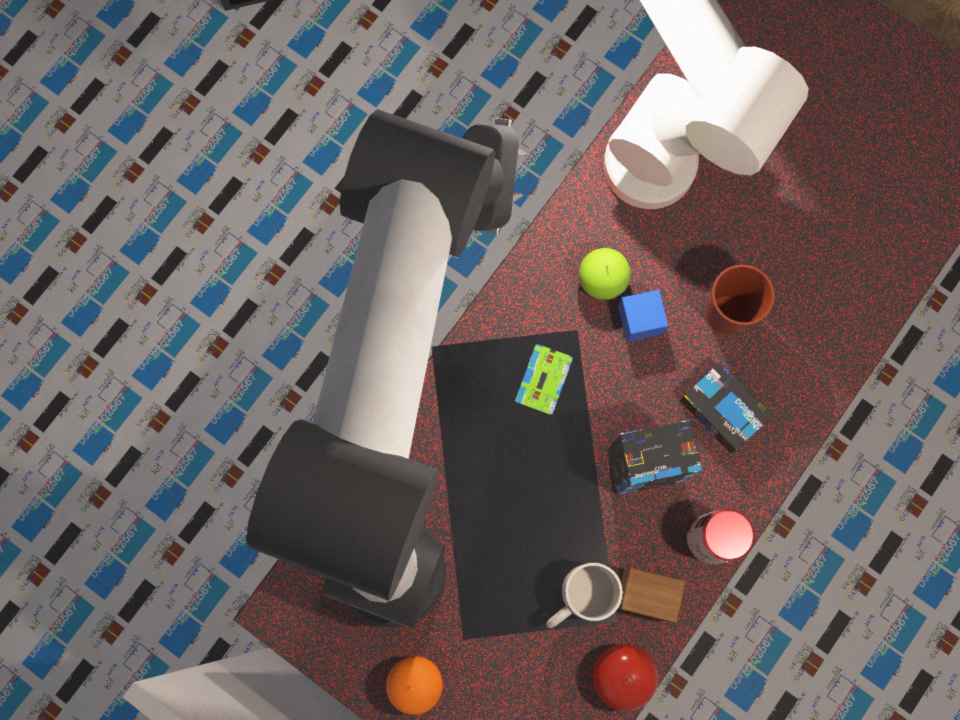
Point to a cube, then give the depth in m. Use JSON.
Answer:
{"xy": [643, 315], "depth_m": 1.591}

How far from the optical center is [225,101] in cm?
236.4

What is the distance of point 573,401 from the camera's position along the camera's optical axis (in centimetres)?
162.2

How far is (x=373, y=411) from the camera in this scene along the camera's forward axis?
37.43 inches

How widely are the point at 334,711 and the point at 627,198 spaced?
3.282ft

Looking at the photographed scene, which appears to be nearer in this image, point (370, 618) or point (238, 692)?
point (370, 618)

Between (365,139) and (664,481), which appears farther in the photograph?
(664,481)

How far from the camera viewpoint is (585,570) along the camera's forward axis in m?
1.57

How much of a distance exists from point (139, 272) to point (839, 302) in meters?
1.34

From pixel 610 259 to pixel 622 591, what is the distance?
0.44 m

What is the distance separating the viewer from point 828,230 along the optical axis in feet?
5.46

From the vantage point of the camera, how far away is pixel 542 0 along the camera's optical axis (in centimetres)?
239.9

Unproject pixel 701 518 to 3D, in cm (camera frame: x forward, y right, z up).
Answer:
(152.8, 28.6, -20.5)

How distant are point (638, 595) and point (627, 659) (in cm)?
8.1

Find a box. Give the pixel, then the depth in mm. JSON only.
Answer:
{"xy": [726, 408], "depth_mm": 1577}

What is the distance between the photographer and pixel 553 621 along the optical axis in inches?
59.18

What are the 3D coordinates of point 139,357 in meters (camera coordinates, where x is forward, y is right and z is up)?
(2.265, -0.652, 0.005)

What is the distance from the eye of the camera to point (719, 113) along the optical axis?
1.33m

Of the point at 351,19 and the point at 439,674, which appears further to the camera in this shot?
the point at 351,19
